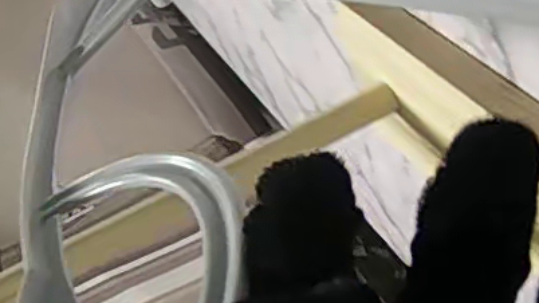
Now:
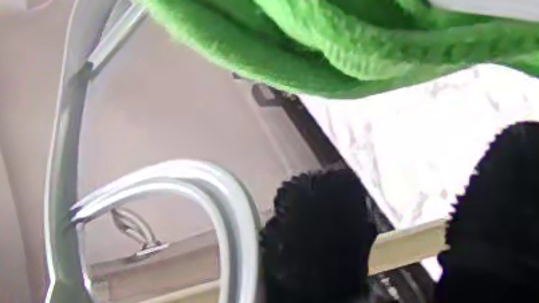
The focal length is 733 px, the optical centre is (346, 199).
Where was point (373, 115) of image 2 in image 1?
[250, 40]
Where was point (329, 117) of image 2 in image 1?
[222, 45]
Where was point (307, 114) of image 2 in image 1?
[208, 47]
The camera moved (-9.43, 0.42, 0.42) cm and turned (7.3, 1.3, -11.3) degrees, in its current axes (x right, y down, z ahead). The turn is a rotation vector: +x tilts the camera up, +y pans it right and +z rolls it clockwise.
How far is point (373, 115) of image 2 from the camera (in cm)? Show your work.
Same point in image 1: (250, 40)
Lens distortion: small
Without the rotation = (250, 40) rotated by (-7.3, -1.3, 11.3) degrees = (259, 118)
Disparity in x = 259 - 373 = -114 px
Pixels from centre = 259 - 346 = -87 px
Depth = (focal length × move right - pixels from centre × move ahead) / disparity = (733 × (-9.43) - (-87) × 0.42) / (-114) = (-6912.19 - (-36.54)) / (-114) = -6875.65 / (-114) = 60.3 cm
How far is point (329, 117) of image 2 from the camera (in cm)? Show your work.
Same point in image 1: (222, 45)
Lens distortion: small
Without the rotation = (222, 45) rotated by (-7.3, -1.3, 11.3) degrees = (231, 117)
Disparity in x = 231 - 329 = -98 px
Pixels from centre = 231 - 346 = -115 px
Depth = (focal length × move right - pixels from centre × move ahead) / disparity = (733 × (-9.43) - (-115) × 0.42) / (-98) = (-6912.19 - (-48.3)) / (-98) = -6863.89 / (-98) = 70.0 cm
